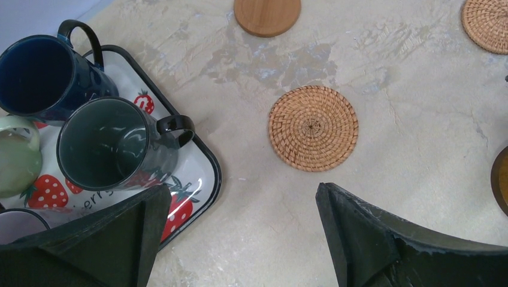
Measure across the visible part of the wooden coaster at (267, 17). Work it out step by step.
Physical size ≈ 8.1 cm
Edge pixels: (236, 18), (297, 18)
Apparent size = 297 − 236 = 61 px
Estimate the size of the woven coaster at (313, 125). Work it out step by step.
Physical size ≈ 10.6 cm
Edge pixels: (269, 128), (357, 128)
Apparent size = 357 − 269 = 88 px
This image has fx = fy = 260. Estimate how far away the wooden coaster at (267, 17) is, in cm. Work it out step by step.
Distance = focal length × physical size / apparent size = 260 × 8.1 / 61 = 34.5 cm
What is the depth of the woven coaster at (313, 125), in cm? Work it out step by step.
Distance = focal length × physical size / apparent size = 260 × 10.6 / 88 = 31.3 cm
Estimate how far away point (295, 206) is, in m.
0.30
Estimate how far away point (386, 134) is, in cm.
30.7
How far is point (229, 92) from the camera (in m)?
0.33
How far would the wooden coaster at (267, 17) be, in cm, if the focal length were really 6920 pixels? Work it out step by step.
Distance = focal length × physical size / apparent size = 6920 × 8.1 / 61 = 918.9 cm
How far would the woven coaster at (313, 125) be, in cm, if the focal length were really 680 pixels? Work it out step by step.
Distance = focal length × physical size / apparent size = 680 × 10.6 / 88 = 81.9 cm
